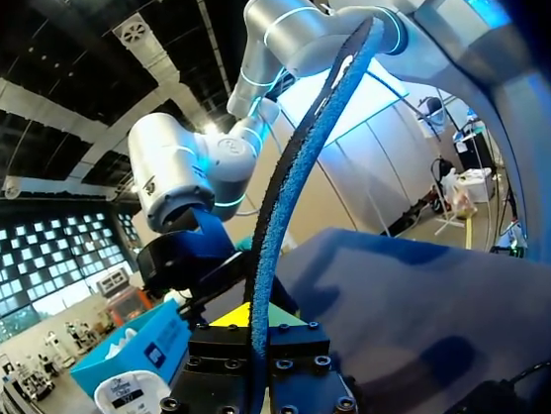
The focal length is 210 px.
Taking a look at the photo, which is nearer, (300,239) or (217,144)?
(217,144)

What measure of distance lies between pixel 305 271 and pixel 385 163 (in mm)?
2057

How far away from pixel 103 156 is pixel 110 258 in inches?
136.79

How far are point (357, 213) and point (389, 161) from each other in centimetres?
73.7

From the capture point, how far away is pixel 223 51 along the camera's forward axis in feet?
12.416

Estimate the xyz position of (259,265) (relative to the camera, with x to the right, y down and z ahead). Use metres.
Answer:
(-0.005, 0.019, 0.067)

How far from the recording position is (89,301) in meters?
3.833

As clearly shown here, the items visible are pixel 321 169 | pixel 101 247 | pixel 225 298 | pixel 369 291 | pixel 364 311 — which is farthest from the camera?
pixel 101 247

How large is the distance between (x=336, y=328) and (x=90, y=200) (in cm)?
870.6

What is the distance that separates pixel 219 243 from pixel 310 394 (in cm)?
17.7

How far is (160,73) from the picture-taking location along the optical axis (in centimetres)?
346.3

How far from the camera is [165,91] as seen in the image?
3995 mm

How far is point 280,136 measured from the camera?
208.8 centimetres

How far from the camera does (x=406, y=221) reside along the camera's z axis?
82.43 inches

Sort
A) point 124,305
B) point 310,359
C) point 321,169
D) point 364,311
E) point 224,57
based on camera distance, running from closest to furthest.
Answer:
point 310,359
point 364,311
point 321,169
point 124,305
point 224,57

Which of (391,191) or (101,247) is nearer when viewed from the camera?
(391,191)

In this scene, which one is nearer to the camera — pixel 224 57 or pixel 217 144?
pixel 217 144

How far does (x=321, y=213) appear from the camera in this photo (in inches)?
84.43

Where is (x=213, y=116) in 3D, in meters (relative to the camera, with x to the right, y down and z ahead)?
(-1.790, -2.721, 5.610)

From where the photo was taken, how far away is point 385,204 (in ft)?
7.114

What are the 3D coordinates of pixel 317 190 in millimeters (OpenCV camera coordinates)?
(428, -171, 2127)

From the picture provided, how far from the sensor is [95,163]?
430.6 centimetres

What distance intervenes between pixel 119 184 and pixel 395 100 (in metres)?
7.737
